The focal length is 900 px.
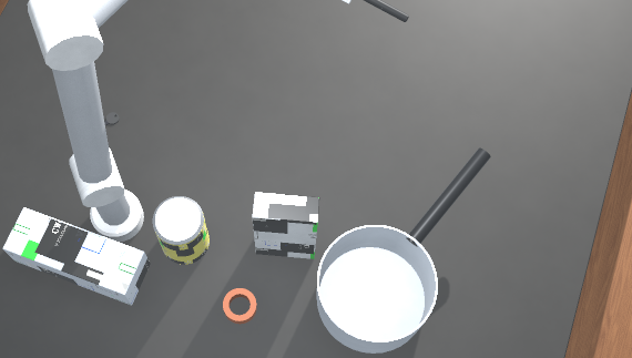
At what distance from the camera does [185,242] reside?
127.9 cm

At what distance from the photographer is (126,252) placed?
4.309 ft

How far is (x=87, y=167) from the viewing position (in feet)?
3.782

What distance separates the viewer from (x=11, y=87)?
1.479m

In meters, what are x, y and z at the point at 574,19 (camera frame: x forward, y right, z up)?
(1.557, 0.441, 0.273)

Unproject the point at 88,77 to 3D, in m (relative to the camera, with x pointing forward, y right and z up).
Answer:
(0.959, -0.245, 0.110)

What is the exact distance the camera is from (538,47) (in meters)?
1.535

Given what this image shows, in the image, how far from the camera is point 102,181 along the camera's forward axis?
47.21 inches

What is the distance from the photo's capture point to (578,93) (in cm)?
150.5

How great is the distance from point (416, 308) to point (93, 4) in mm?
699

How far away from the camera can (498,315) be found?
136.4 cm

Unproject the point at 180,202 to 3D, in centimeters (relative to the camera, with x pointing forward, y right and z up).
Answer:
(129.7, -19.7, -3.4)

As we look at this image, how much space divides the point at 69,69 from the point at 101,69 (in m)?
0.603

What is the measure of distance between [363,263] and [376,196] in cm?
11.3

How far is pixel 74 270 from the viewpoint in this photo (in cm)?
130.0
